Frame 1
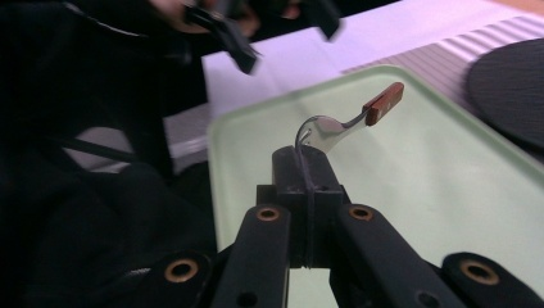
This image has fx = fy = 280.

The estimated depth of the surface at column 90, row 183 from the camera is 0.299 metres.
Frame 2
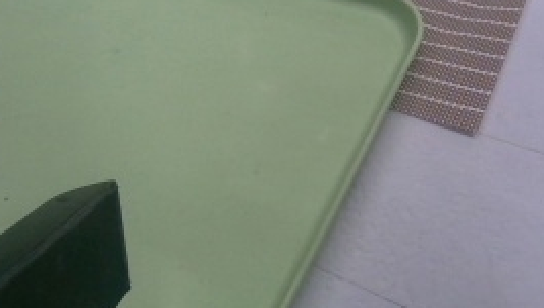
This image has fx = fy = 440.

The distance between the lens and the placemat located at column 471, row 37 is 0.238 metres.
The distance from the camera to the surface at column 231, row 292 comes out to 0.184 metres.
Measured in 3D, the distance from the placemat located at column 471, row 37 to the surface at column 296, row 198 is 0.135 metres.
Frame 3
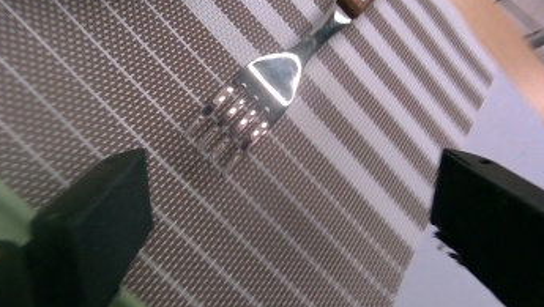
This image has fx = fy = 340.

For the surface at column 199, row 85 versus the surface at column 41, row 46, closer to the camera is the surface at column 41, row 46.
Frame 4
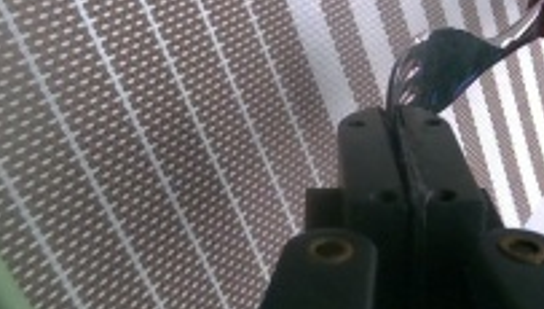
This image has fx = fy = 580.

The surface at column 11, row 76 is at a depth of 0.100 metres.
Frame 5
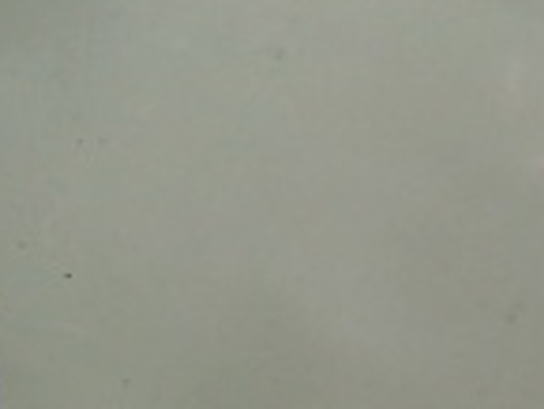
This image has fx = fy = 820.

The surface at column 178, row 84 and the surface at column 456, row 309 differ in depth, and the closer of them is the surface at column 456, row 309.
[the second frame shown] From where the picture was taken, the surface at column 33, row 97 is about 0.266 metres away.
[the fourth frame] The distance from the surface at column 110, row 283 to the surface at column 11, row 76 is 0.041 metres.
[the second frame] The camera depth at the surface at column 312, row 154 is 0.213 metres.
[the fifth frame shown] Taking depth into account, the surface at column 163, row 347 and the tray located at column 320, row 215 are 0.058 metres apart.
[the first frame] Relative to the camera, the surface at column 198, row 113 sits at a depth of 1.610 metres.
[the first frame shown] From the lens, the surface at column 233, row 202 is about 0.278 metres away.
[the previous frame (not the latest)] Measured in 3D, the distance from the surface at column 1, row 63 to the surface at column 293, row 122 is 0.065 metres.
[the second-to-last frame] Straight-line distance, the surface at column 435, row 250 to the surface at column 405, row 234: 0.005 metres.
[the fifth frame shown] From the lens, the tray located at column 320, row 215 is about 0.237 metres away.
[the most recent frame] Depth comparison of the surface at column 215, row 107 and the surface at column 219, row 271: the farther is the surface at column 215, row 107.
